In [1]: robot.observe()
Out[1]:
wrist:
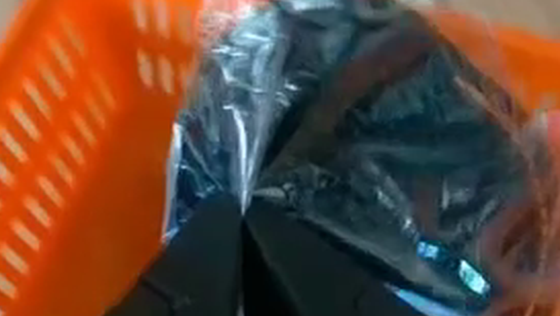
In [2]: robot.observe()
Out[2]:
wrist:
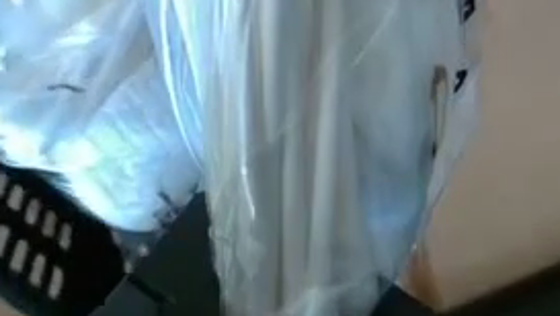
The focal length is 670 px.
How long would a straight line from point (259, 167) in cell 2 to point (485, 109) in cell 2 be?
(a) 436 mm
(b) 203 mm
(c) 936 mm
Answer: (b) 203 mm
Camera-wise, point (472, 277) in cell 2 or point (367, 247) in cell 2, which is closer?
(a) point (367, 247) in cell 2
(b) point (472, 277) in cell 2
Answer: (a) point (367, 247) in cell 2
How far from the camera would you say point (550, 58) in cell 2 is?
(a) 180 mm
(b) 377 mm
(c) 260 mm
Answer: (c) 260 mm
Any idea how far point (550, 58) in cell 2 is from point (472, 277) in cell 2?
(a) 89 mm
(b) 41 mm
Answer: (a) 89 mm
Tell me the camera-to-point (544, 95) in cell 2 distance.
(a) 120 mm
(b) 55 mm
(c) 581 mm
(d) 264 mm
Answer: (d) 264 mm
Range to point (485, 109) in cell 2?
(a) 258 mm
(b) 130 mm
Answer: (a) 258 mm
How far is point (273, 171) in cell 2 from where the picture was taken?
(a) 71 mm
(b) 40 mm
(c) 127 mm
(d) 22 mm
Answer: (a) 71 mm
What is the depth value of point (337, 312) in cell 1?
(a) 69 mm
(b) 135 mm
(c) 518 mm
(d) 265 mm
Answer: (a) 69 mm
